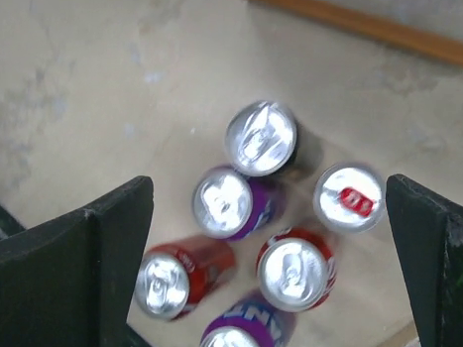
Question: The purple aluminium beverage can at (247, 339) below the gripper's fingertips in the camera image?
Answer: Yes.

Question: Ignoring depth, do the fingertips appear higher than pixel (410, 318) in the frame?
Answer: Yes.

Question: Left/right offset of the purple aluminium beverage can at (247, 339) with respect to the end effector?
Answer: My estimate is 2 cm left.

